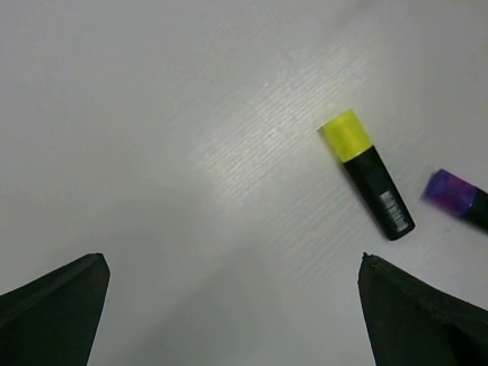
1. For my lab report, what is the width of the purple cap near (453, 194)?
3.6 cm.
